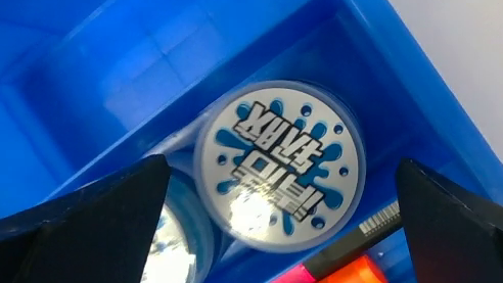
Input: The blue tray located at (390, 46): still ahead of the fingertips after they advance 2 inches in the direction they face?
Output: No.
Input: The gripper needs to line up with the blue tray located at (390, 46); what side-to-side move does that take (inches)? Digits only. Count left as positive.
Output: -1.4
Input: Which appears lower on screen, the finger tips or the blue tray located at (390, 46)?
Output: The finger tips.
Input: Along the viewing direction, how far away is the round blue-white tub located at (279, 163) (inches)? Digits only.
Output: 5.8
